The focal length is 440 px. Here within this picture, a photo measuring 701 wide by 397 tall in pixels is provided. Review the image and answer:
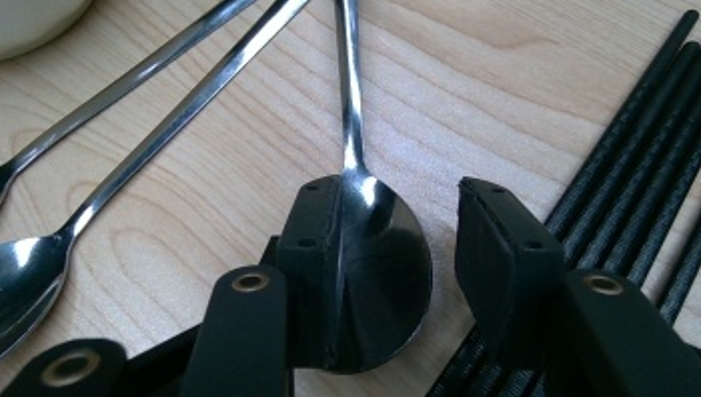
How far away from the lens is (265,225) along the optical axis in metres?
0.117

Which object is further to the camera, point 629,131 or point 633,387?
point 629,131

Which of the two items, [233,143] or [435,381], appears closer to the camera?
[435,381]

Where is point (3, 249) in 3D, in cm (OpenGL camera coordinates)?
(-9.0, -1.3, -11.6)

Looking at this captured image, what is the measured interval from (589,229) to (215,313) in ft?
0.300

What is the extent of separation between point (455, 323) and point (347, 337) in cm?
2.8

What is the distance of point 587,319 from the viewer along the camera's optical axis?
5.9 cm

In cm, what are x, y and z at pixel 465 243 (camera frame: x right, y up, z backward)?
(2.4, -0.9, -8.9)

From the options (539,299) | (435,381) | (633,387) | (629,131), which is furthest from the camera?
(629,131)

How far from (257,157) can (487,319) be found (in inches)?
3.08

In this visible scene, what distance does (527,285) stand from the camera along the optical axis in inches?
2.69

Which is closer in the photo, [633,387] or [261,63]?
[633,387]

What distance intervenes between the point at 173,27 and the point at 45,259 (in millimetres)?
84

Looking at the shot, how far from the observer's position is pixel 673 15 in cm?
13.5

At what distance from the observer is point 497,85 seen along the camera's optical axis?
0.129 meters

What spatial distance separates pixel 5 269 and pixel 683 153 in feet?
0.589

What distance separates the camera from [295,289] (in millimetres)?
73

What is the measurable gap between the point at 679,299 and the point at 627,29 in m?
0.086

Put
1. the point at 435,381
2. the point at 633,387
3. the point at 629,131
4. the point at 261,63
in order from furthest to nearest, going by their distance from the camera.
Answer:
the point at 261,63 > the point at 629,131 > the point at 435,381 > the point at 633,387

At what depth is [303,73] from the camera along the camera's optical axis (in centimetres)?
13.7

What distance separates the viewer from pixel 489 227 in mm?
77

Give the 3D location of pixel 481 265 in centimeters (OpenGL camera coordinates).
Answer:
(2.4, -1.2, -8.0)

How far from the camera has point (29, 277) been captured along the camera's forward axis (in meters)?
0.111
